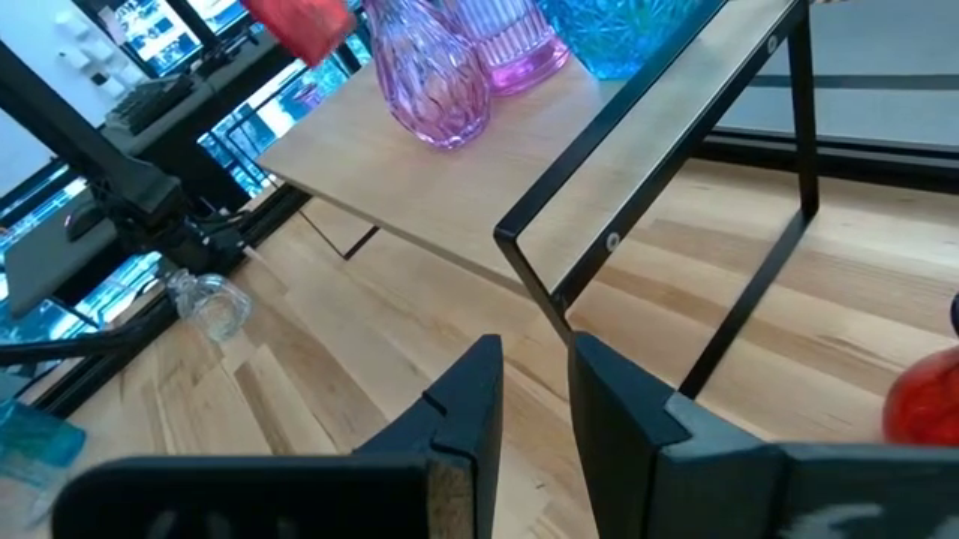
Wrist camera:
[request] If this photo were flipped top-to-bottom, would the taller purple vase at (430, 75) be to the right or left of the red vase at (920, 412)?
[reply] Left.
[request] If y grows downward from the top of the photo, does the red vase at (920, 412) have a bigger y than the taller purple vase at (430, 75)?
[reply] Yes.
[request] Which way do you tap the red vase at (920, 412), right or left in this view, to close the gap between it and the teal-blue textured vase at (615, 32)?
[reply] Left.
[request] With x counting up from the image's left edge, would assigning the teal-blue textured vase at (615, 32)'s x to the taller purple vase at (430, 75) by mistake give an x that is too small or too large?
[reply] Too large.
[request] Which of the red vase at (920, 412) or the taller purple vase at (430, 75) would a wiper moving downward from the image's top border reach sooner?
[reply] The taller purple vase.
